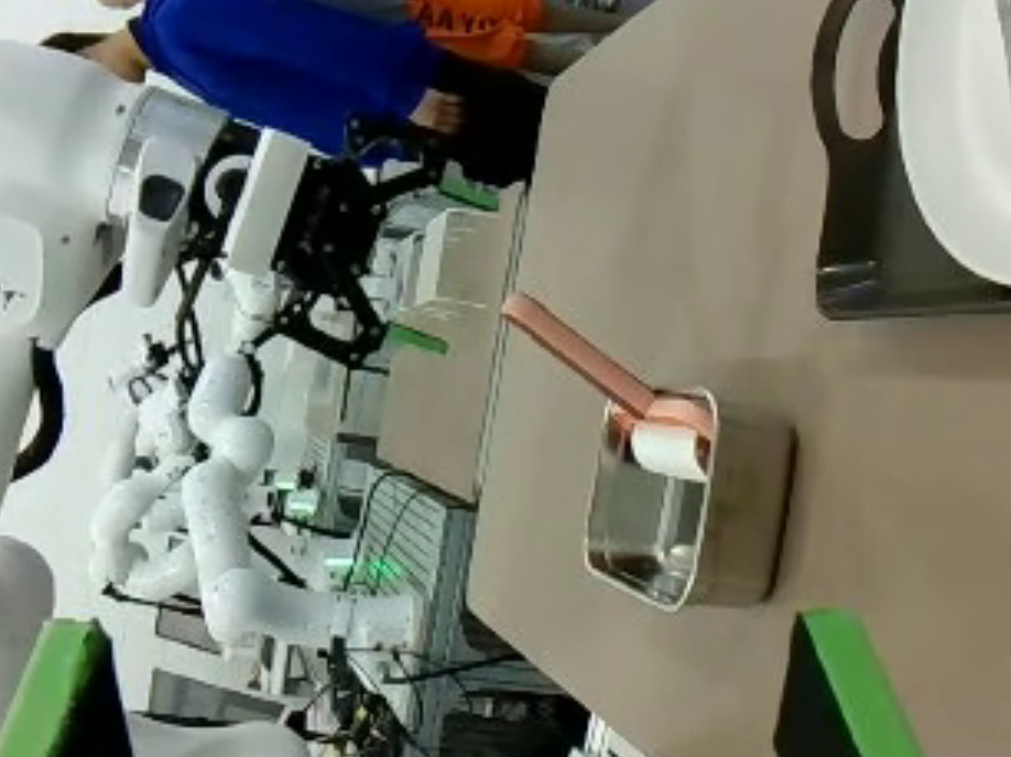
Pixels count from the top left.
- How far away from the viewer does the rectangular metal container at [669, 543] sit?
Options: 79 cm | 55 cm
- 79 cm
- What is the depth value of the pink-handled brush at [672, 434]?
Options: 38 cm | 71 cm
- 71 cm
